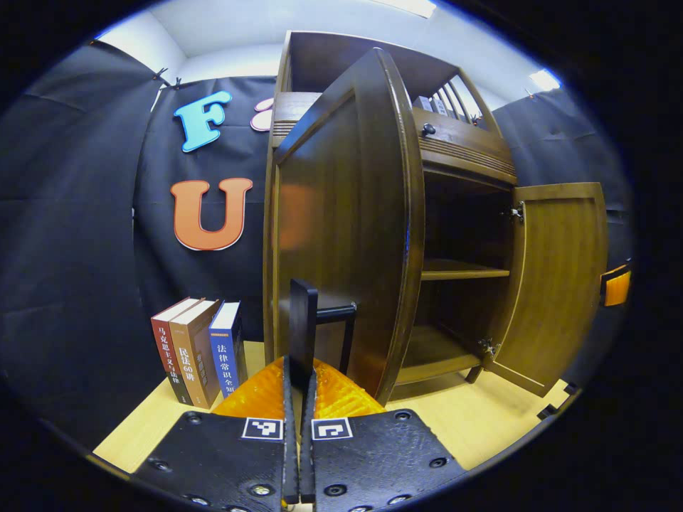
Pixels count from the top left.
depth at the spot at x=491, y=275 (mm) = 410
the spot at x=491, y=275 → the spot at x=255, y=181 length (mm) = 765
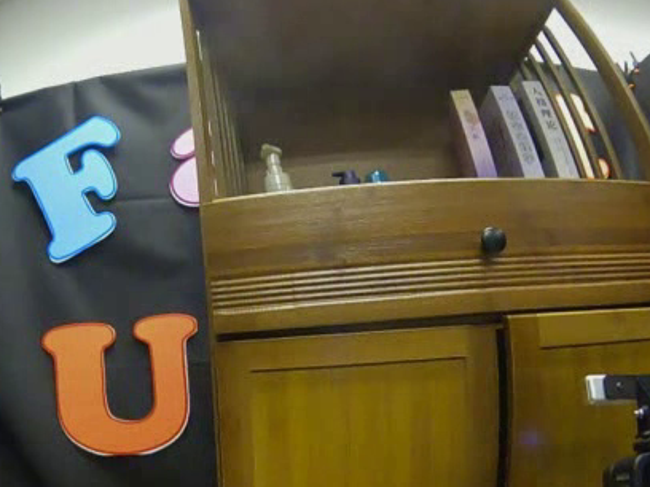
depth at the spot at x=507, y=362 (mm) = 461
the spot at x=215, y=277 → the spot at x=389, y=148 length (mm) = 543
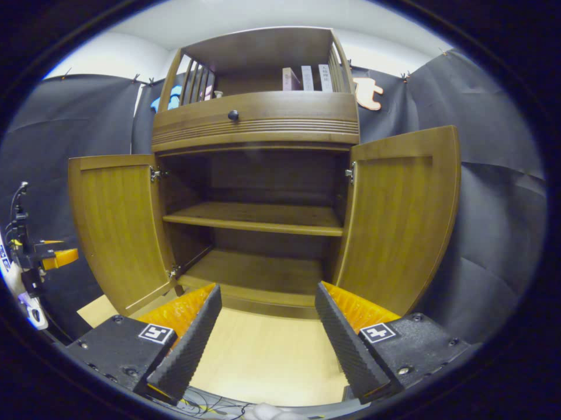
depth at the wooden shoe cabinet at x=253, y=125 (mm) = 392
the wooden shoe cabinet at x=253, y=125 → the spot at x=276, y=280 length (mm) = 588
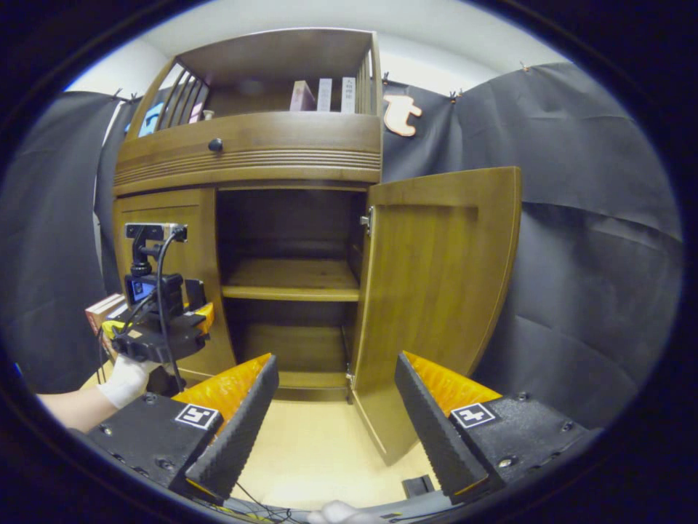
depth at the round knob at x=215, y=145 (mm) = 301
the brown wooden shoe cabinet at x=253, y=149 → the spot at x=501, y=156 length (mm) = 916
